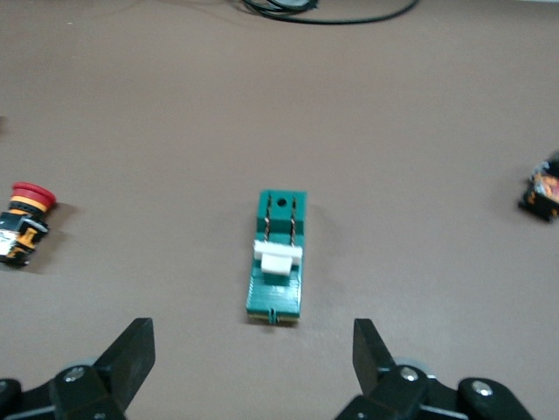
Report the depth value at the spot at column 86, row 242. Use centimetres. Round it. 33cm
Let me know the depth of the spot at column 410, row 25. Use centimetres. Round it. 50cm
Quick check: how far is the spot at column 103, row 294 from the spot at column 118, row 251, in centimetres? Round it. 4cm
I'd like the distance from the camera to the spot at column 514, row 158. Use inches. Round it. 14in
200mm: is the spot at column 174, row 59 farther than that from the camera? Yes
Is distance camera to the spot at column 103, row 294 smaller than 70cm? Yes
